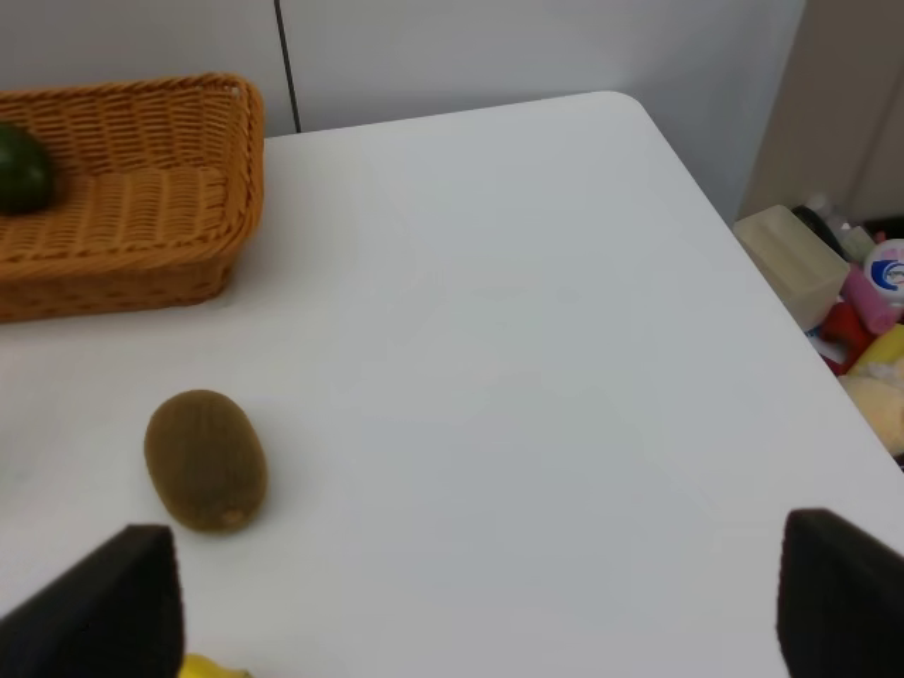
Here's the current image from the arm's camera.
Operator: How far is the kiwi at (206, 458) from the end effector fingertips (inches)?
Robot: Approximately 11.8 inches.
